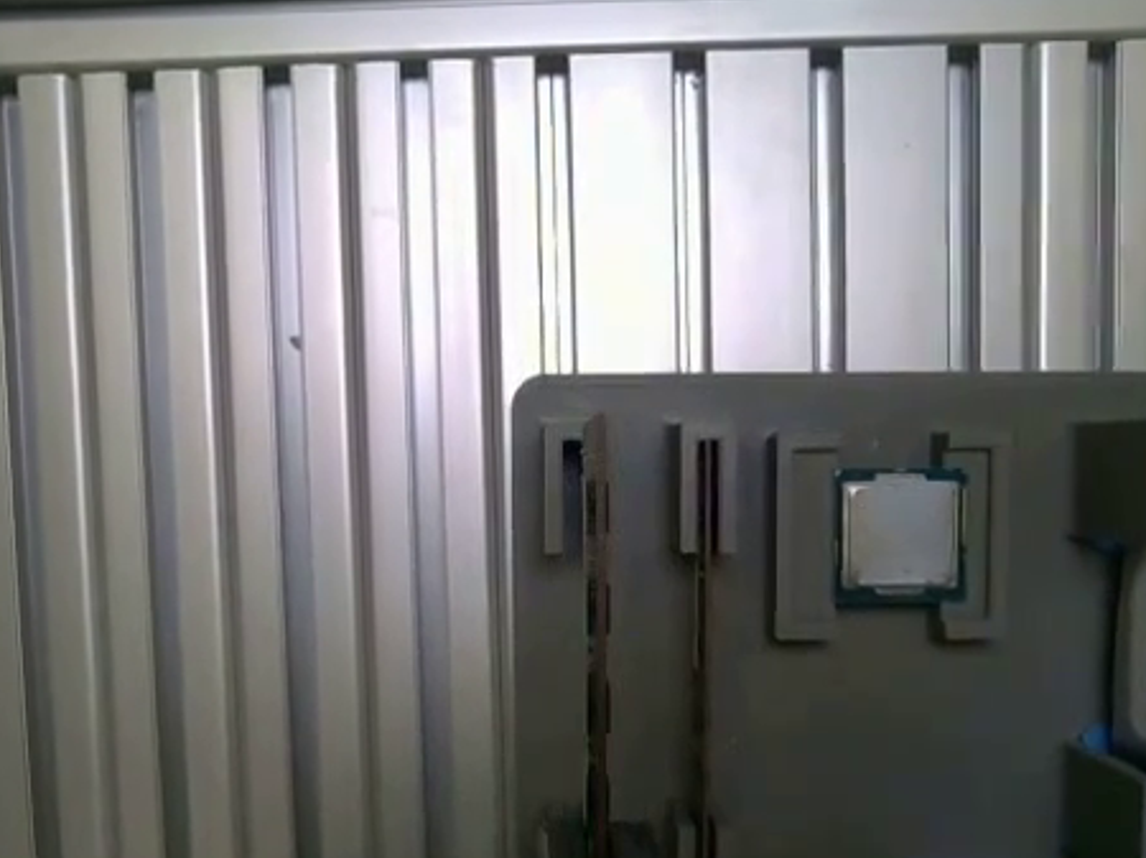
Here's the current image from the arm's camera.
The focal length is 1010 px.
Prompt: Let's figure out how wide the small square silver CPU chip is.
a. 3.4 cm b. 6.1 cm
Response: a

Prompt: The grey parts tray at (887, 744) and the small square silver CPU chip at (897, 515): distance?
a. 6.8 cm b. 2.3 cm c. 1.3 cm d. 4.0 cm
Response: a

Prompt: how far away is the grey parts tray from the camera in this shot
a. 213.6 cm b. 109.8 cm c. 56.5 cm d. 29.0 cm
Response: d

